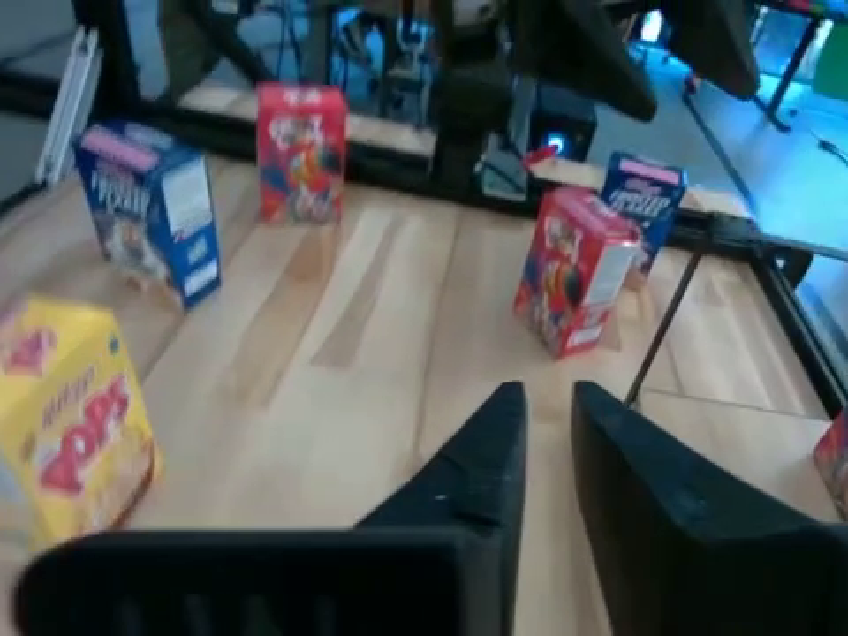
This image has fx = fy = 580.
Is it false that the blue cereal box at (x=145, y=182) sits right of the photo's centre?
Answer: Yes
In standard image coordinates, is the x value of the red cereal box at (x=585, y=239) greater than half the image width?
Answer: Yes
